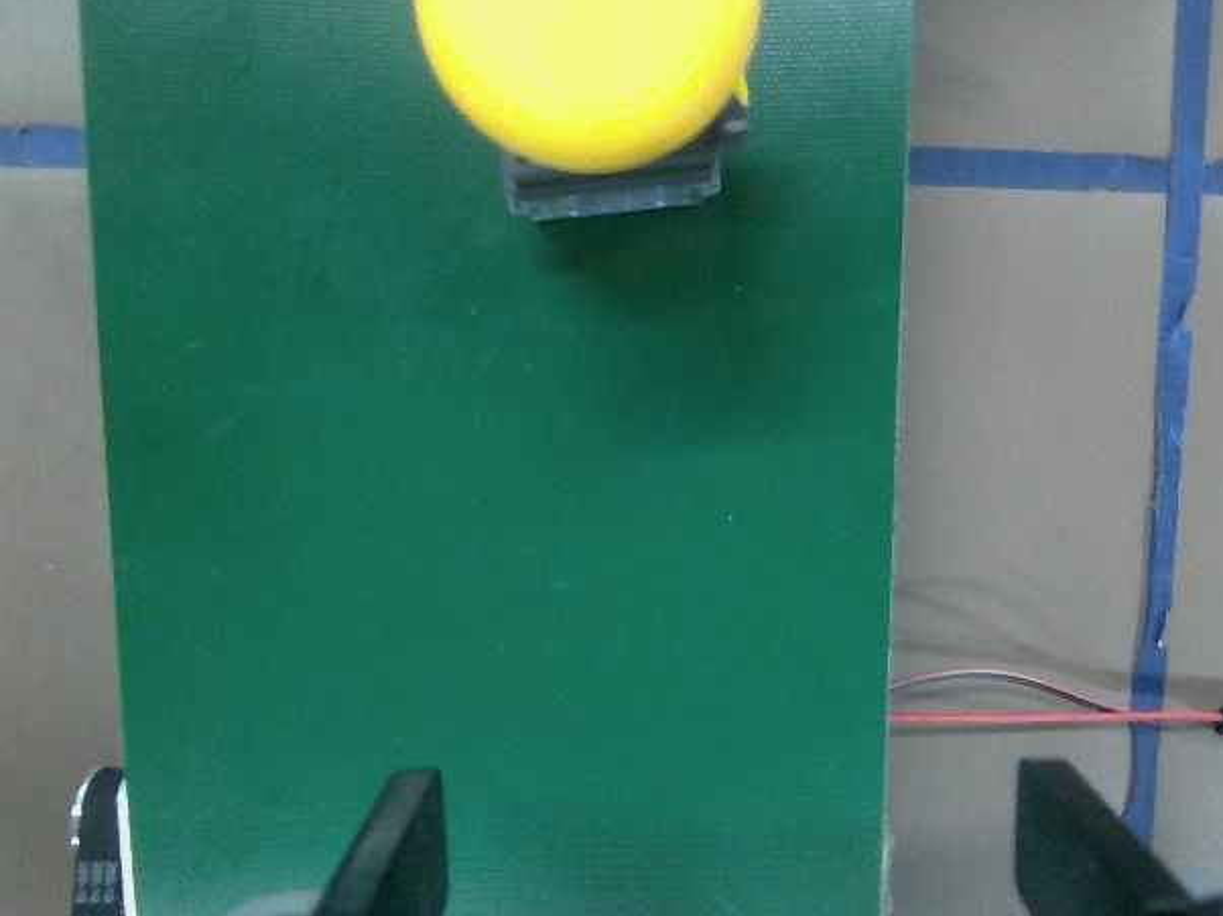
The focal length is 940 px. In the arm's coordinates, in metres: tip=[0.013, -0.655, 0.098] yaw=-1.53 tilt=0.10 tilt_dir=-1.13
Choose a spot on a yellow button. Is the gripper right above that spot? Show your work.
Yellow button: pixel (590, 63)
Spot straight below the gripper: (702, 727)
Gap right in the image ≈ -0.020 m
Gap up in the image ≈ 0.106 m
Image right, in the arm's axes = (cos(yaw), sin(yaw)) = (cos(-1.53), sin(-1.53)) = (0.041, -0.999)
Image up, in the arm's axes = (-sin(yaw), cos(yaw)) = (0.999, 0.041)
Move = gap right × image right + gap up × image up = -0.020 × (0.041, -0.999) + 0.106 × (0.999, 0.041) = (0.105, 0.024) m
New position = tip + move = (0.013, -0.655) + (0.105, 0.024) = (0.118, -0.631) m
Distance to move = √(0.105² + 0.024²) = 0.108 m
Lined up (within 0.02 m)? 0.108 ≥ 0.02, so no
